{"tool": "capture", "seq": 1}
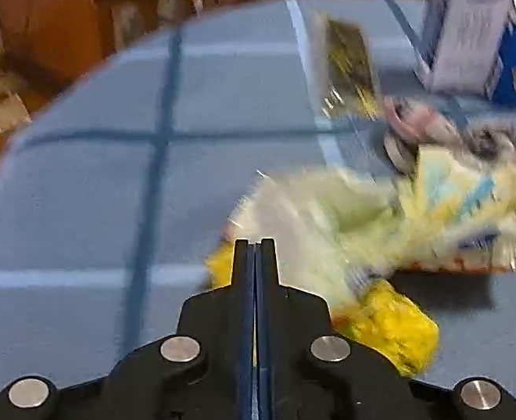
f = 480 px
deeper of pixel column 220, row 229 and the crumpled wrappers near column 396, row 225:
pixel column 220, row 229
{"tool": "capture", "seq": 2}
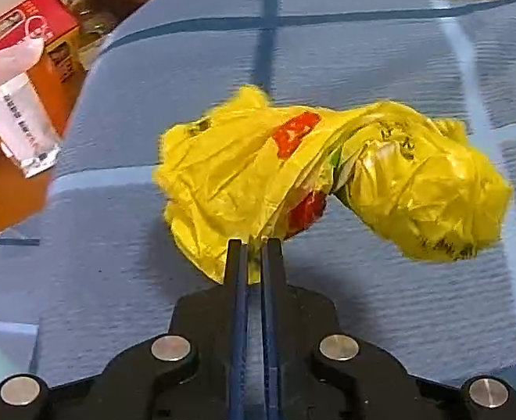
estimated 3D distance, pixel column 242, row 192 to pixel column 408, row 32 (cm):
18
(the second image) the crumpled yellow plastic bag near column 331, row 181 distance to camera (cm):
12
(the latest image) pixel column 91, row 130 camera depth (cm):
23
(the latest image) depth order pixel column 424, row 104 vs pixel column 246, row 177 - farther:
pixel column 424, row 104
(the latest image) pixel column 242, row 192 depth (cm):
13
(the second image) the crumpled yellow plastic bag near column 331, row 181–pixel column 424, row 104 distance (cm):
12
